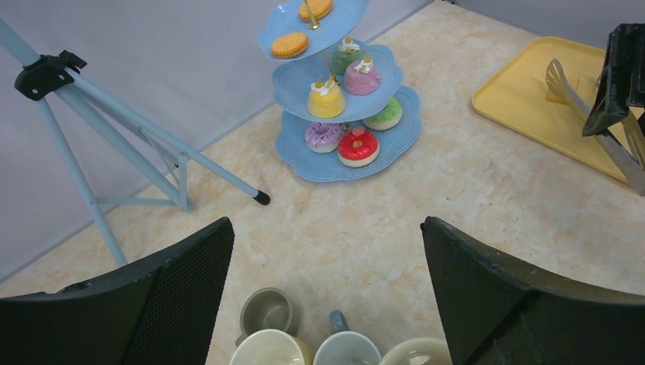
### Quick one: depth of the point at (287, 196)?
About 54.9 cm.

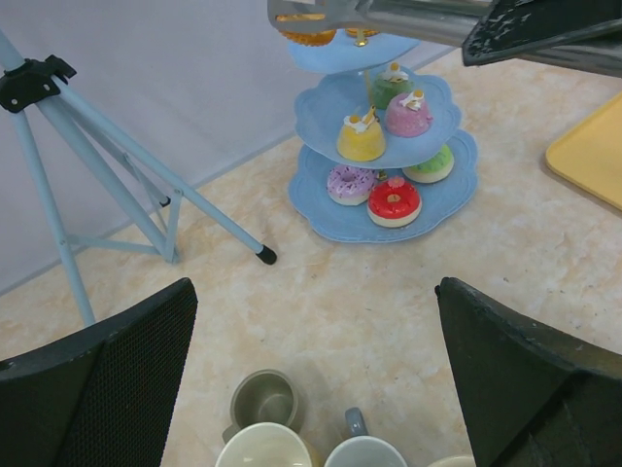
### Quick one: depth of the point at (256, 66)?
About 64.4 cm.

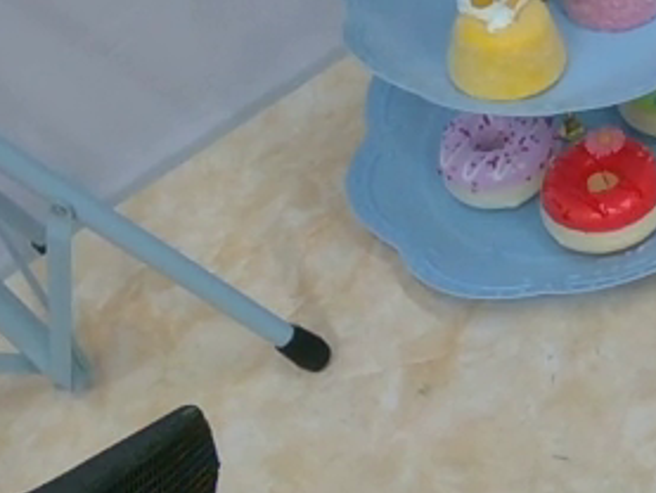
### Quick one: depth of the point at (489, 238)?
About 55.6 cm.

